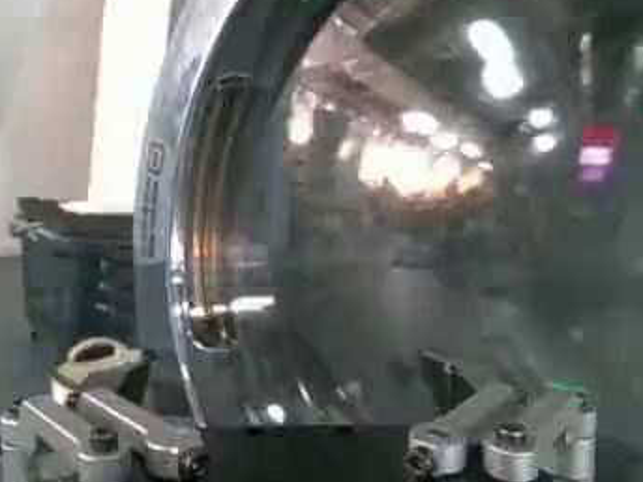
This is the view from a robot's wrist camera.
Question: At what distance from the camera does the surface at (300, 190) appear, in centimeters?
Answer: About 44.1 cm from the camera.

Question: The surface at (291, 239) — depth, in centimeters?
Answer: It's about 44.7 cm away.

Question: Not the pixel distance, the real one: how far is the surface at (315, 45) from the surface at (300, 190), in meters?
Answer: Approximately 0.099 m.

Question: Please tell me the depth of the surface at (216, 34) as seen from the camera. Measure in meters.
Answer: Looks like 0.394 m.

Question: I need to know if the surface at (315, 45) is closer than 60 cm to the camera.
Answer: Yes

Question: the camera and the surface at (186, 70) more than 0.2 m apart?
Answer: Yes

